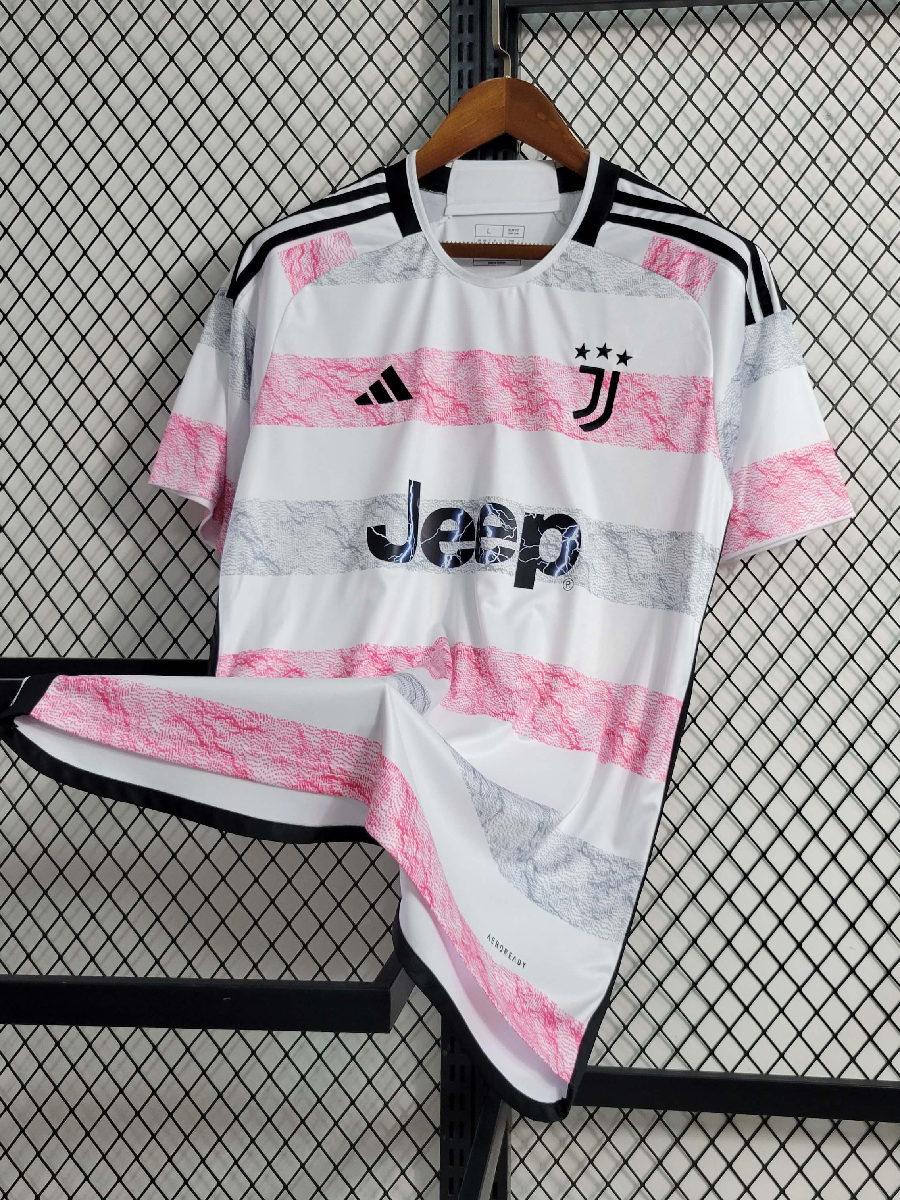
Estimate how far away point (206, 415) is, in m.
1.040
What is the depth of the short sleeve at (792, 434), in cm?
105.0
